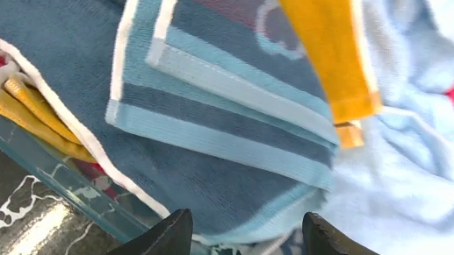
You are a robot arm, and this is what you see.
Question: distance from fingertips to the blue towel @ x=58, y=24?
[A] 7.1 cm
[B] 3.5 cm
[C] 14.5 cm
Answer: C

